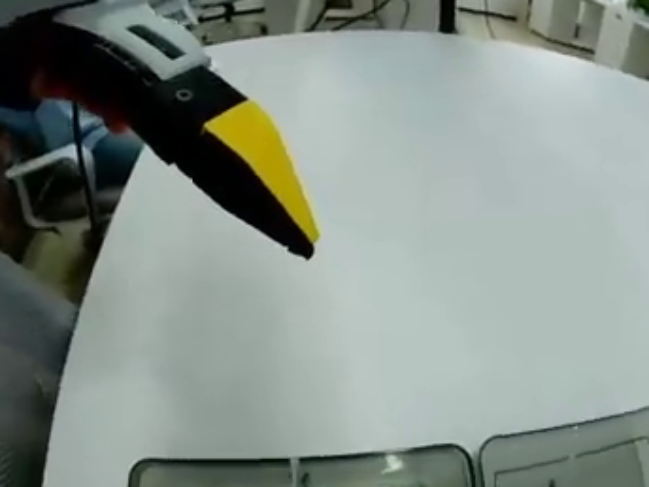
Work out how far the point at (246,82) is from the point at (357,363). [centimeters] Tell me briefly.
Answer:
The point at (246,82) and the point at (357,363) sit about 37.1 centimeters from each other.
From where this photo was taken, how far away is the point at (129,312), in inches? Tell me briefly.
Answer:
The point at (129,312) sits 8.3 inches from the camera.
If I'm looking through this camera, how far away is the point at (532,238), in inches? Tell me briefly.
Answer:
The distance from the camera to the point at (532,238) is 9.6 inches.
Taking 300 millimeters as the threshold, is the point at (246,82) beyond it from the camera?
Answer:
yes
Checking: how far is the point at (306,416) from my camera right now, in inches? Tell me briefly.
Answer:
The distance from the camera to the point at (306,416) is 6.5 inches.
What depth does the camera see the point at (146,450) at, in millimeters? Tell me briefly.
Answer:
The point at (146,450) appears at a camera distance of 154 millimeters.
